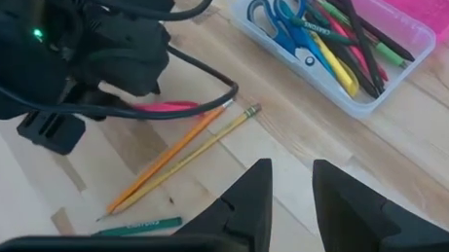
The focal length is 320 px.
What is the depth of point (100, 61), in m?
0.24
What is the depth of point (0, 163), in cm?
35.2
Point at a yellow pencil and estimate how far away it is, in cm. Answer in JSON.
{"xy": [249, 113], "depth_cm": 35.8}
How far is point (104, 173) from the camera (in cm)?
33.7
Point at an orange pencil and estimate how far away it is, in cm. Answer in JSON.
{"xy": [166, 158], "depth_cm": 34.0}
